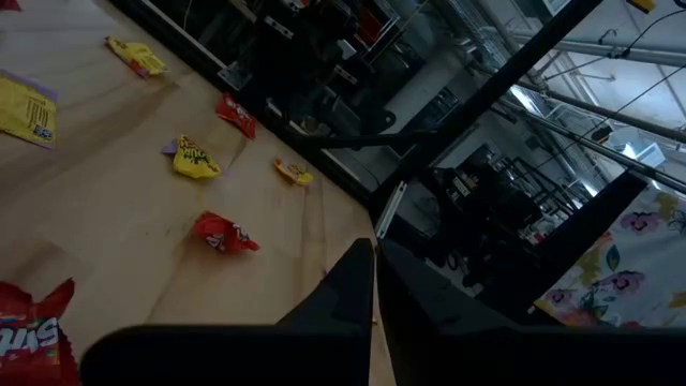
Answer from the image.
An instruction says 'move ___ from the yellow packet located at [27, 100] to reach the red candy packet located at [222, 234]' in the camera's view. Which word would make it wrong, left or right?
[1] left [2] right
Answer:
[1] left
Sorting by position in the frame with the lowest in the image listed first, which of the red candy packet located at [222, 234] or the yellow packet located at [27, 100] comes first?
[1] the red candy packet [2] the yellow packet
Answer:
[1] the red candy packet
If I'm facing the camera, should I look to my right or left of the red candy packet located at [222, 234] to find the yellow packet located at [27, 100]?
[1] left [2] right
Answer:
[2] right
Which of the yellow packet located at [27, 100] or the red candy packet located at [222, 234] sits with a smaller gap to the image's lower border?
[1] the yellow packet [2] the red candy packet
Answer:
[2] the red candy packet
